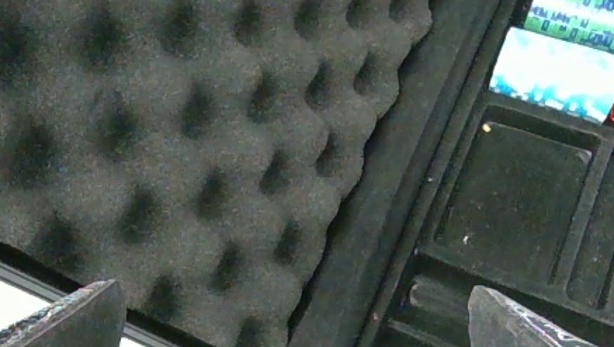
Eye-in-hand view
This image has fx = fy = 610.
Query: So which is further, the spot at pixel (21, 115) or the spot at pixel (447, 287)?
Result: spot at pixel (447, 287)
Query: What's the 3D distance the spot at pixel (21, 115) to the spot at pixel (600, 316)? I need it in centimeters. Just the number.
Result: 27.7
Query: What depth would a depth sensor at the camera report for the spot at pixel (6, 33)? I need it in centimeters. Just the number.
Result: 20.8
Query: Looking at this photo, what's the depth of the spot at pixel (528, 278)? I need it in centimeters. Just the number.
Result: 31.4
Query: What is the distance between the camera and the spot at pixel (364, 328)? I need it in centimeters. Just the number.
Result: 29.8
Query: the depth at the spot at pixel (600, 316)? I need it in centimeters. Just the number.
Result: 29.8
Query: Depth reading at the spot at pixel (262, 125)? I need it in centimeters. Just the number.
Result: 28.4
